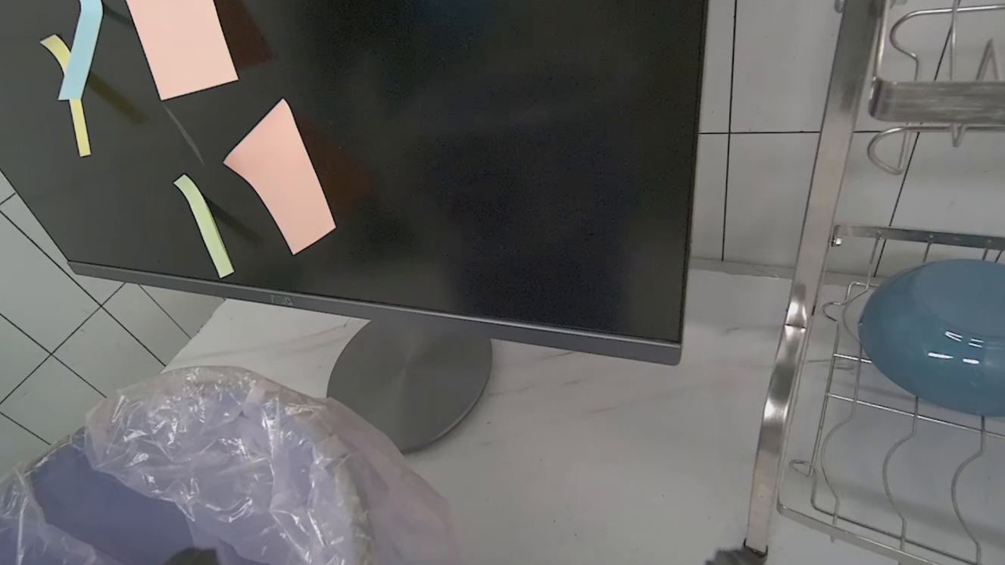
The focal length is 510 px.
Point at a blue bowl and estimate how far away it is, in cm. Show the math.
Location: (973, 346)
Edges: (958, 411), (988, 261)
Apparent span = √((988 − 958)² + (411 − 261)²) = 153 px
Real span ≈ 10.0 cm
Distance = focal length × real span ÷ apparent span = 510 × 10.0 ÷ 153 = 33.3 cm
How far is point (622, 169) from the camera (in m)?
0.245
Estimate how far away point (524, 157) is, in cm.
26.2
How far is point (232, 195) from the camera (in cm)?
37.3
